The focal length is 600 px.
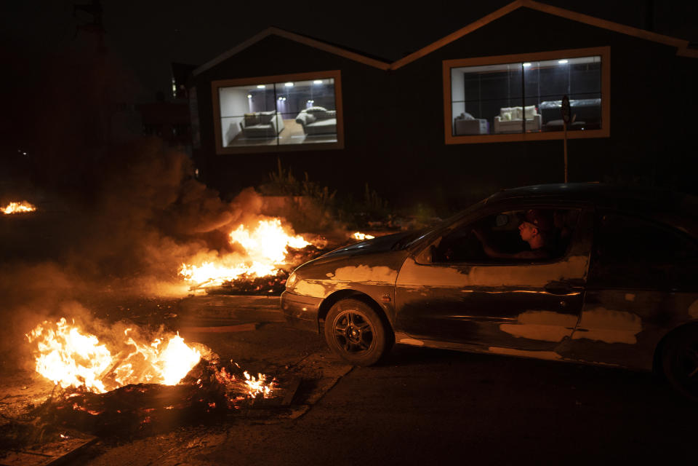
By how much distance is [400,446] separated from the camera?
3.97 metres

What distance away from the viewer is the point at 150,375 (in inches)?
209

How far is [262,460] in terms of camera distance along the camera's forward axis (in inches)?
153

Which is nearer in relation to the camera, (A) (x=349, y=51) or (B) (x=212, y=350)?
(B) (x=212, y=350)

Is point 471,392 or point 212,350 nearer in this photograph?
point 471,392

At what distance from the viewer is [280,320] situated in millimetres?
7230

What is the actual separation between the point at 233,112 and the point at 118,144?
9392 millimetres

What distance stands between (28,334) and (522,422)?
4.88 metres

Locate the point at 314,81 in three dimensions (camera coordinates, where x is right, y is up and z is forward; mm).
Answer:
(-1024, 4473, 17828)

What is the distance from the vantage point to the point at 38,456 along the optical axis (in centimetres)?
395

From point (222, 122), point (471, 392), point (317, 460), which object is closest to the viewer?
point (317, 460)

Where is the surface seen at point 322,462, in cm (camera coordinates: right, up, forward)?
(-17, -145, 381)

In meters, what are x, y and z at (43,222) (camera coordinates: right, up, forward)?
(-8.23, 0.28, 16.23)

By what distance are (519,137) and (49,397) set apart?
13.5 meters

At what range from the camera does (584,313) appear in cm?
449

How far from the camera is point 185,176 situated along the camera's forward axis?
34.3ft

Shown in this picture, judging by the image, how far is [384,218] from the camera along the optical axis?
550 inches

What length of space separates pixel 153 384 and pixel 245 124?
1473 cm

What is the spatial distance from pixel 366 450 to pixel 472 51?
44.9 ft

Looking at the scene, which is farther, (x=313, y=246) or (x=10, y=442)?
(x=313, y=246)

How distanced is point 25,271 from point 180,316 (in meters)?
3.56

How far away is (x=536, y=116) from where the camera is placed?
16172mm

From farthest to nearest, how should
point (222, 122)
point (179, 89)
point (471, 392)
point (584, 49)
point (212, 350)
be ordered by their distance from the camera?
point (179, 89) → point (222, 122) → point (584, 49) → point (212, 350) → point (471, 392)
